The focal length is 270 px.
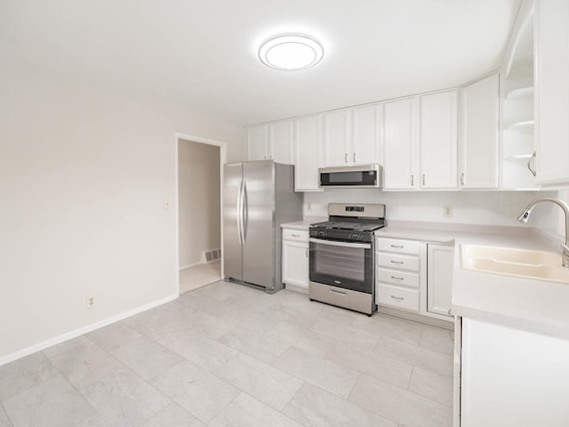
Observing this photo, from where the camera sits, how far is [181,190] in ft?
15.9

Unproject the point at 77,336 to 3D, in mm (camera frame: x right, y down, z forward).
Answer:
(-1976, 1172, 2587)

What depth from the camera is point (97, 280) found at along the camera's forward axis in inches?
109

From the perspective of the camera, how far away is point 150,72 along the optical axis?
2.41m

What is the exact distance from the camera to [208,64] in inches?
89.3

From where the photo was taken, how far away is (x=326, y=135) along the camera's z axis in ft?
11.8

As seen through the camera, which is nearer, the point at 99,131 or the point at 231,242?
the point at 99,131

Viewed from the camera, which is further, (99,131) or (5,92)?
(99,131)

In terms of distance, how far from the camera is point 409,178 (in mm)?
3061

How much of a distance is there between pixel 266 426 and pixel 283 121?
3524mm

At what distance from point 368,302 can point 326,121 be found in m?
2.30

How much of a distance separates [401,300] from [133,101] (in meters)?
3.60

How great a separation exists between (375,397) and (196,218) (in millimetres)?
4171

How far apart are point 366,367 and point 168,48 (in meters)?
2.85

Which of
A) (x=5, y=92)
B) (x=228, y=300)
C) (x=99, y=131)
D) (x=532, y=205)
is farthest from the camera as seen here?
(x=228, y=300)

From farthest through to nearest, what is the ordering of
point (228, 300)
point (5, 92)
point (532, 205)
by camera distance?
point (228, 300) → point (5, 92) → point (532, 205)

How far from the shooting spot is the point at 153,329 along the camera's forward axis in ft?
8.90

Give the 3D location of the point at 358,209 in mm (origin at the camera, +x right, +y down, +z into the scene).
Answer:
(965, -46, 3553)

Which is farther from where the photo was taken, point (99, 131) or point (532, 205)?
point (99, 131)

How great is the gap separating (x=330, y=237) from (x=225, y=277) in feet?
6.17

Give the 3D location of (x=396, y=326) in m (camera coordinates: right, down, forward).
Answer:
(1.14, 1.15, 2.76)

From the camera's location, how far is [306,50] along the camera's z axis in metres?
1.99

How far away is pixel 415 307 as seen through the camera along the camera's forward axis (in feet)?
9.16
